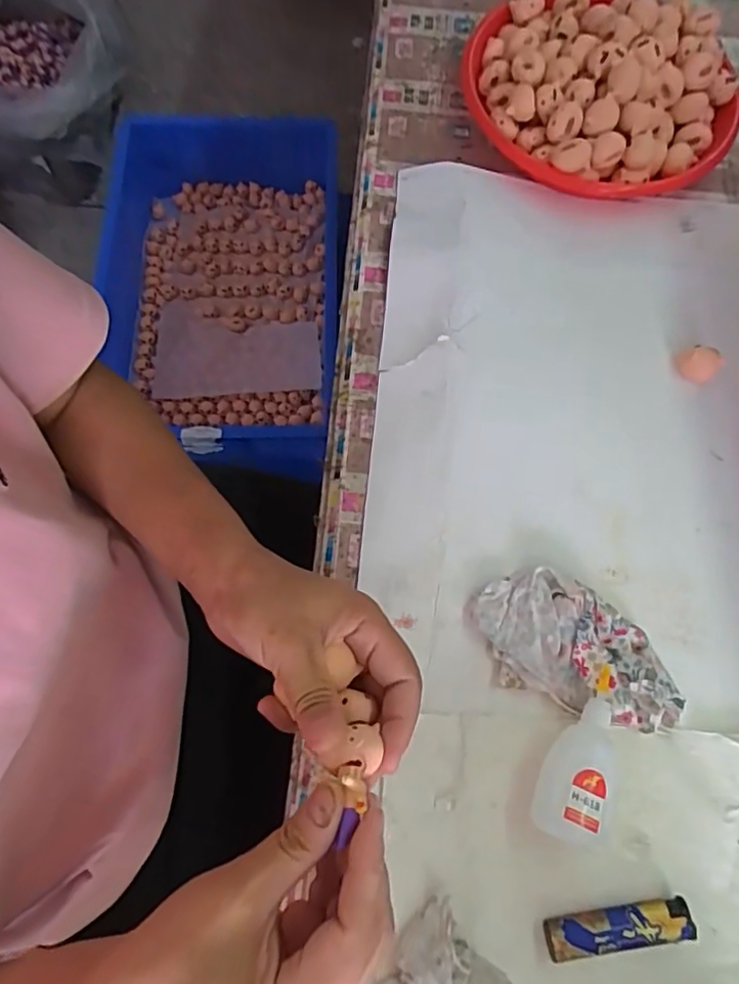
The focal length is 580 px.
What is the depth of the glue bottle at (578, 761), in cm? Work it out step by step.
Edge pixels: (594, 695), (562, 840)
Physical span ≈ 8.9 cm
Span in pixels = √((594 - 562)² + (840 - 695)²) = 148 px
Distance from the camera = focal length · physical span / span in pixels = 580 · 8.9 / 148 = 34.9 cm
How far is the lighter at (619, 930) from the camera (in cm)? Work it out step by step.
Edge pixels: (545, 941), (691, 916)
Physical span ≈ 8.3 cm
Span in pixels = √((691 - 545)² + (941 - 916)²) = 148 px
Distance from the camera = focal length · physical span / span in pixels = 580 · 8.3 / 148 = 32.5 cm
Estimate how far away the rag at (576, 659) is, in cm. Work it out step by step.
Edge pixels: (468, 611), (683, 697)
Physical span ≈ 14.9 cm
Span in pixels = √((683 - 468)² + (697 - 611)²) = 232 px
Distance from the camera = focal length · physical span / span in pixels = 580 · 14.9 / 232 = 37.2 cm
